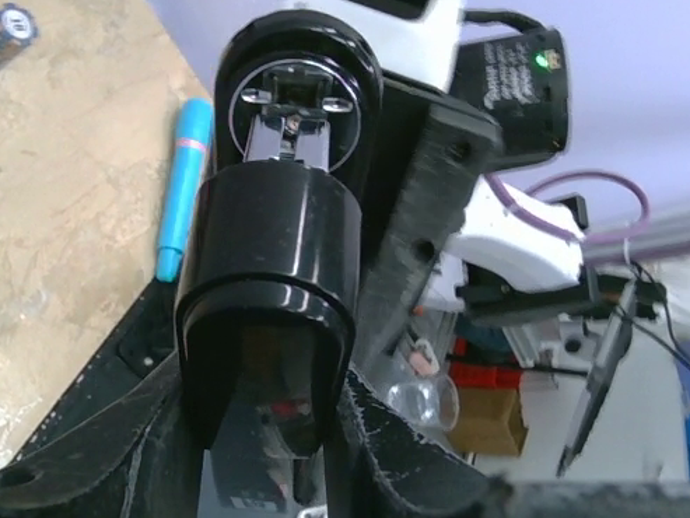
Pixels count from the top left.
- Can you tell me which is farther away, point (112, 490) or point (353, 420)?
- point (353, 420)
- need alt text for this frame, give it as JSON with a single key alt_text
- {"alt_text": "Glossy black object with metal parts held in a dark robot gripper, with a blue marker on a tan surface beside it"}
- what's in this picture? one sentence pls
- A close-up of a dark gripper holding a shiny black stapler-like object, with a tan surface on the left and cluttered equipment in the background on the right.
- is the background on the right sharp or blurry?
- Blurry
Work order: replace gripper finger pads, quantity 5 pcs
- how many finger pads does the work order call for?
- The work order calls for 5 pcs.
